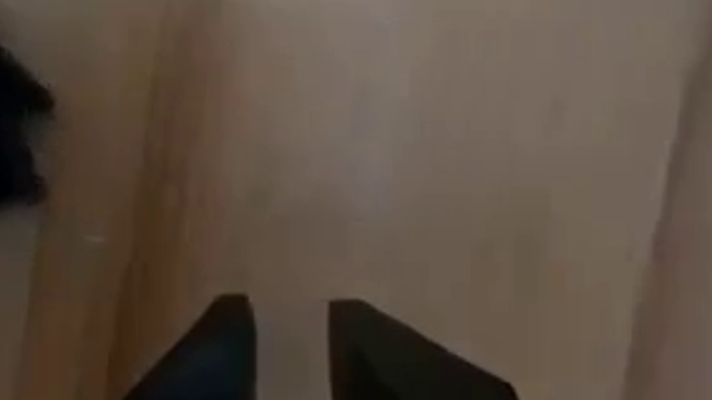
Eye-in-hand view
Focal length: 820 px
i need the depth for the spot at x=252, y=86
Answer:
118 mm
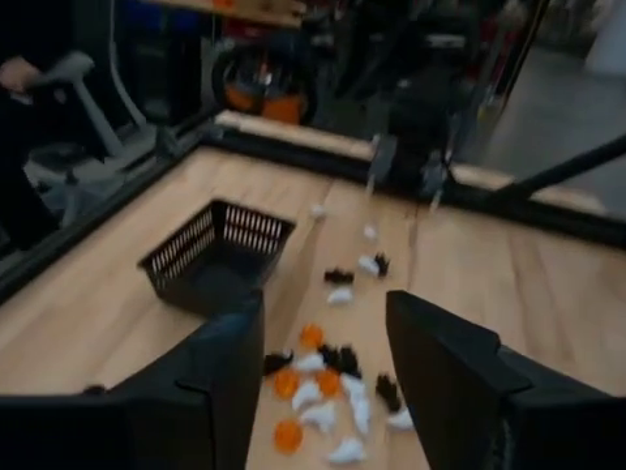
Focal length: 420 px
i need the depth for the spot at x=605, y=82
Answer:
5152 mm
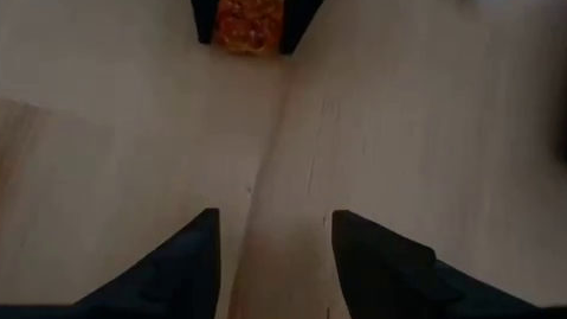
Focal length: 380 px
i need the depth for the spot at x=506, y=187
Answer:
146 mm
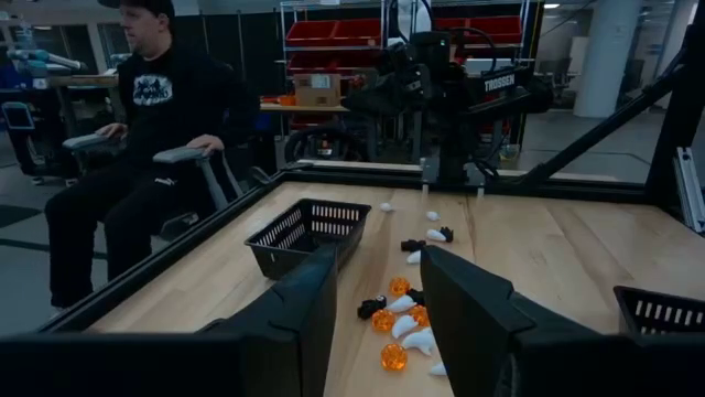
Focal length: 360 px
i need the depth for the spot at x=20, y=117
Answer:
3254 mm
